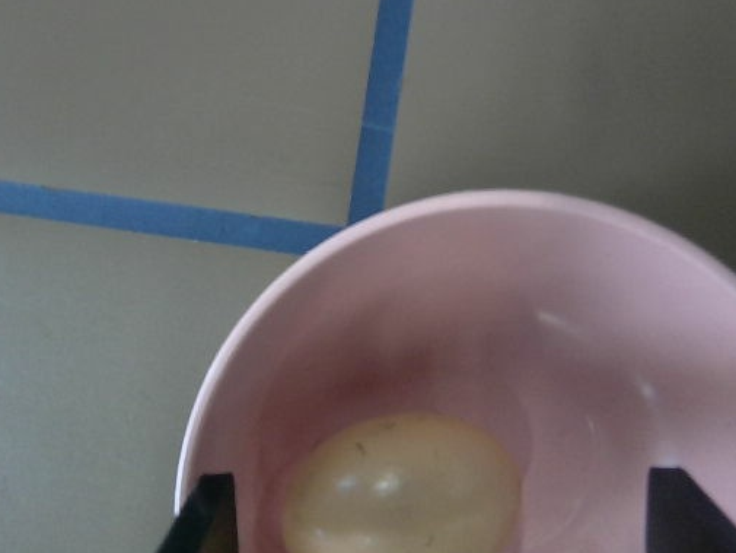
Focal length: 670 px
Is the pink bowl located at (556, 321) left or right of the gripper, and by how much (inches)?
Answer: right: 1.3 in
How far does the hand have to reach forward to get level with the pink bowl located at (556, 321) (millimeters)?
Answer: approx. 22 mm
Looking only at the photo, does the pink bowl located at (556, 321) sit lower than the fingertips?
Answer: no
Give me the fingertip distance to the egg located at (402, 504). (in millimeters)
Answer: approx. 9 mm
